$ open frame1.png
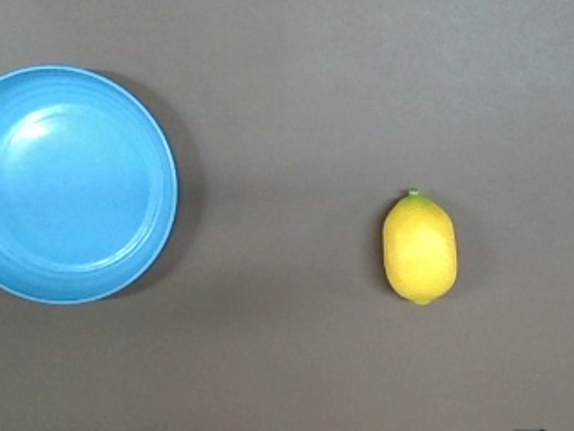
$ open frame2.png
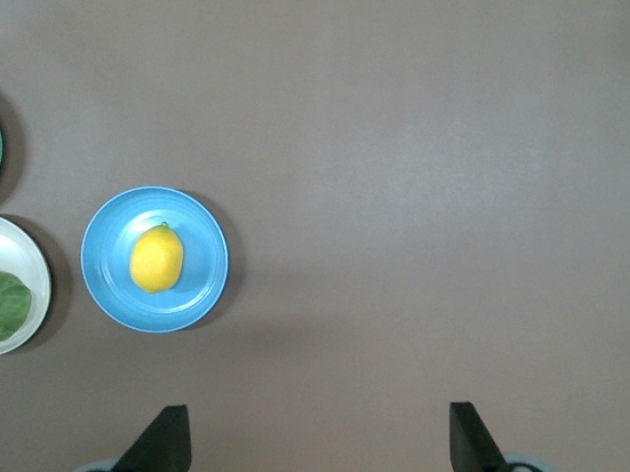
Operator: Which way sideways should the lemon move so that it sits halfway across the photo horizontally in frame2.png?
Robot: right
